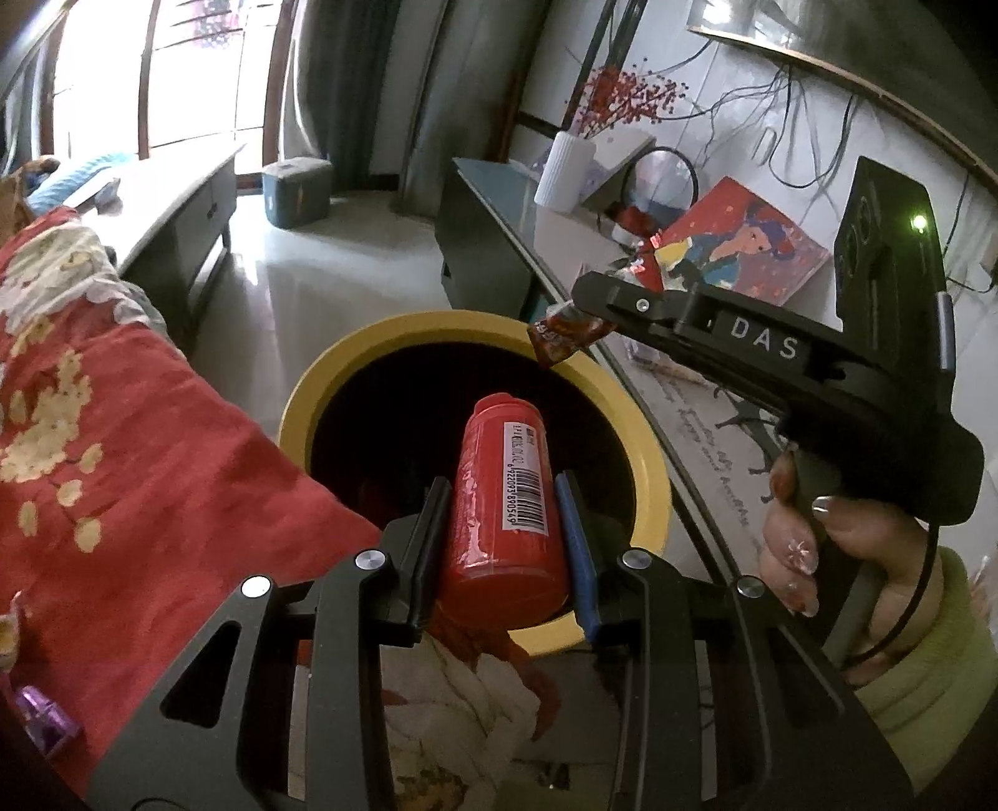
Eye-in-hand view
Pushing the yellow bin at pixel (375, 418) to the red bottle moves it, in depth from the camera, closer
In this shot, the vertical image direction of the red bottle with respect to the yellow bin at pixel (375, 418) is down.
